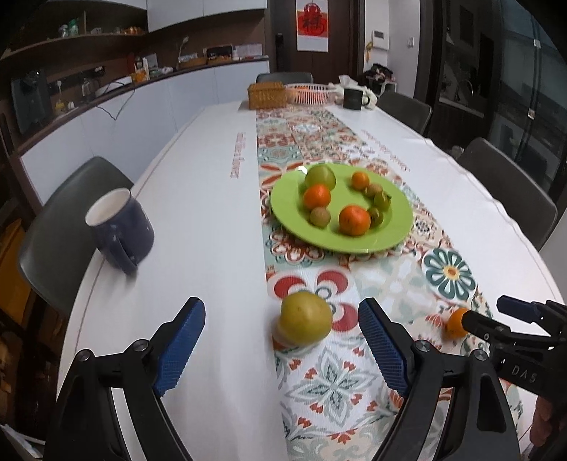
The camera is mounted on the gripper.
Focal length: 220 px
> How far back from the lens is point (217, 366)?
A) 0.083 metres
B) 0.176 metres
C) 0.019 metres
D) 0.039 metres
B
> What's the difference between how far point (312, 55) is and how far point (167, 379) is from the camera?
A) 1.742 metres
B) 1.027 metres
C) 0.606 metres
A
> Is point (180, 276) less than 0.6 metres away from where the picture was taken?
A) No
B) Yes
B
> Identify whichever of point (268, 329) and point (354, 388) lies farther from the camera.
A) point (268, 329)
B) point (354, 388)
A
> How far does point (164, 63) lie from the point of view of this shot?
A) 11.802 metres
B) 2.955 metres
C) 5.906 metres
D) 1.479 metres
D
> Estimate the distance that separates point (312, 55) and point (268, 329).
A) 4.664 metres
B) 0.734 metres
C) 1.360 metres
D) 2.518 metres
D
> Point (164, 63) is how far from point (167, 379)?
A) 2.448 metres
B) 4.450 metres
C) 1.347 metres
A
